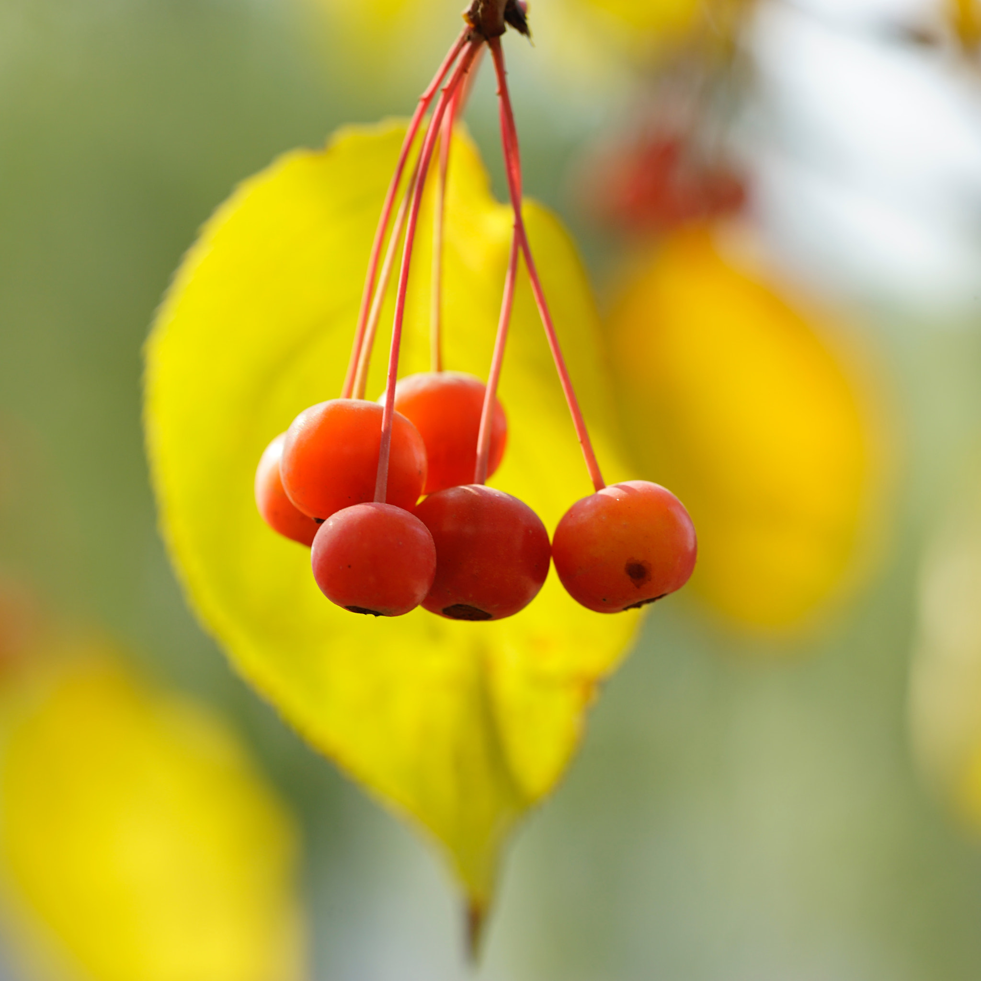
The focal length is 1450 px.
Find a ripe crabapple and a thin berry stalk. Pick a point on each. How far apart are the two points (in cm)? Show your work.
Ripe crabapple: at (624, 547), depth ≈ 10.4 cm
Thin berry stalk: at (406, 265), depth ≈ 11.1 cm
Offset across the image ≈ 2.7 cm
Depth offset = 11.1 - 10.4 = 0.7 cm
Total distance = √(offset across the image² + depth offset²) = √(2.7² + 0.7²) = 2.8 cm
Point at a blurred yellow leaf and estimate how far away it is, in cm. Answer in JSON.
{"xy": [264, 588], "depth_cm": 13.7}
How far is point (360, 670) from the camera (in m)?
0.136
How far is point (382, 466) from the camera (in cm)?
10.5
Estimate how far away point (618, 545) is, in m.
0.104
